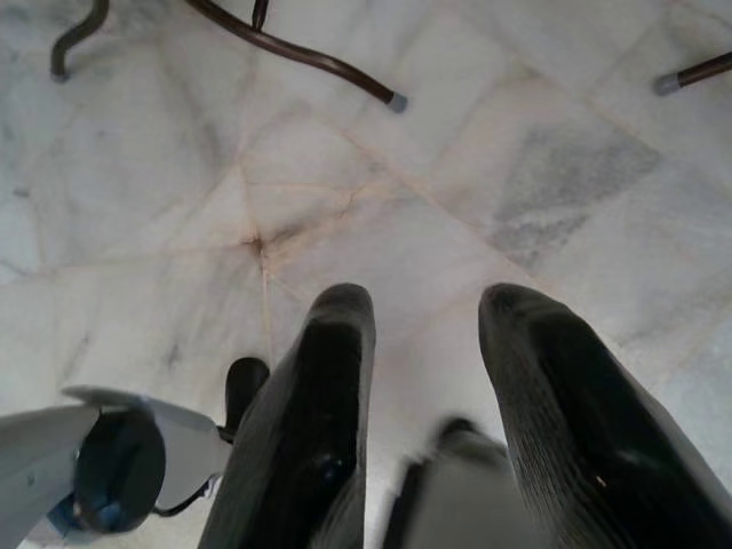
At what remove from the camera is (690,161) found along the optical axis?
0.646 metres

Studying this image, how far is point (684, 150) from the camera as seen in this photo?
650 millimetres

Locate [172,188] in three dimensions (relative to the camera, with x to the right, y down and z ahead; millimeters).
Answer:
(-327, -142, 771)

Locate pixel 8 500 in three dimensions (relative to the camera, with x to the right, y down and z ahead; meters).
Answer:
(-0.194, 0.123, 0.250)

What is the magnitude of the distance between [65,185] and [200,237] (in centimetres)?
30.1

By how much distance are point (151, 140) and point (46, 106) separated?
258 mm

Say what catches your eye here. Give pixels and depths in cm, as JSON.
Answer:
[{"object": "floor", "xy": [458, 173], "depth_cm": 69.3}]

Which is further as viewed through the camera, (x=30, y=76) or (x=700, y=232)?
(x=30, y=76)

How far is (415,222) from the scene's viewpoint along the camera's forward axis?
0.691 m

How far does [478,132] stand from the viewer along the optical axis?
0.699 meters

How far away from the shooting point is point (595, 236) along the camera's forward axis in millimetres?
647

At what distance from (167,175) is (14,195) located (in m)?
0.317

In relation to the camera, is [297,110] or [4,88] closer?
[297,110]

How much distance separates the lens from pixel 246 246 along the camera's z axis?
727 millimetres

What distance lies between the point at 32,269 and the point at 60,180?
6.58 inches

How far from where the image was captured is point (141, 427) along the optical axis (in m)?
0.341

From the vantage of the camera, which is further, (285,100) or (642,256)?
(285,100)

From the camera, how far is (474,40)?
725 millimetres
